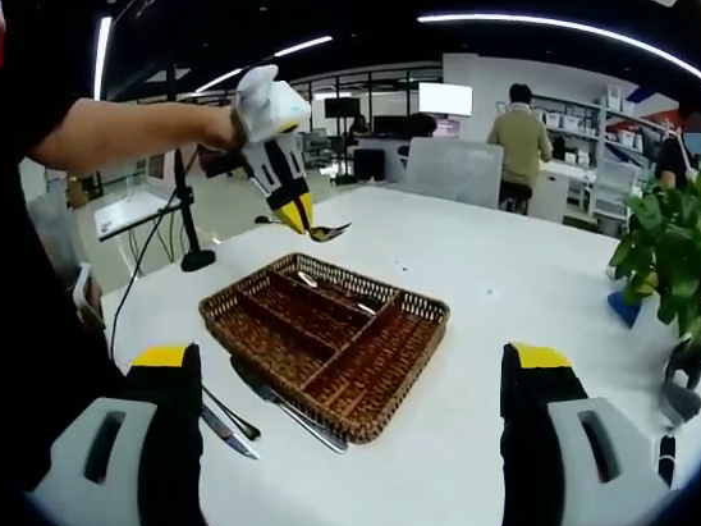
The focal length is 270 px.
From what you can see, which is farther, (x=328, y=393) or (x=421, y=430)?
(x=328, y=393)

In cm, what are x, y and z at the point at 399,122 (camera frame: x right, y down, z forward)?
(87.8, -243.4, 421.2)

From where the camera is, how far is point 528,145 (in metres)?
1.702

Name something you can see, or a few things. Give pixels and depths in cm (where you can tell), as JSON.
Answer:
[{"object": "brown wicker tray", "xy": [344, 430], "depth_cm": 26.5}, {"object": "potted plant", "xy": [679, 242]}]

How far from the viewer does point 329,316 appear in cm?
46.6

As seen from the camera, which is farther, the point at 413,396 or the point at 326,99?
the point at 326,99

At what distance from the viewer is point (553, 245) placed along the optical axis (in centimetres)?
69.6

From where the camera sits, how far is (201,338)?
41.3 centimetres

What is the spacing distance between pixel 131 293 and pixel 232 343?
38.1cm

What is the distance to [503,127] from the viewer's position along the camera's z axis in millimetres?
1763

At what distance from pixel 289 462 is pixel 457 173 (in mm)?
1167

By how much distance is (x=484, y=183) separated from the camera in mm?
1021

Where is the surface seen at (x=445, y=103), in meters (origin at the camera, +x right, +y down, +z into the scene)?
(1.081, -1.747, 2.493)

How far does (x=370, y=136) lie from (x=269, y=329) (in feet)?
14.656

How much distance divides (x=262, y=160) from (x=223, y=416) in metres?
0.330

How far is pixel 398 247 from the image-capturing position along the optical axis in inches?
28.19

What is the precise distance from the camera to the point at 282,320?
1.344 feet
